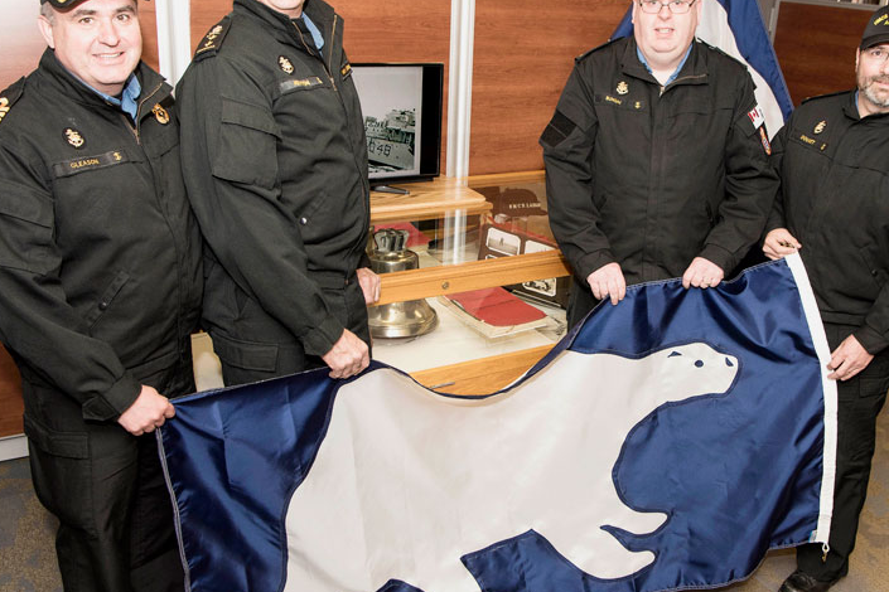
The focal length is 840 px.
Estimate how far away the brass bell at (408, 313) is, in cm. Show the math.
Edge pixels: (395, 228), (402, 340)
Physical size ≈ 36.1 cm
Size in the image = sqrt((402 - 395)^2 + (340 - 228)^2) = 112 px
Distance from the camera = focal length * physical size / size in the image = 840 * 36.1 / 112 = 270.8 cm
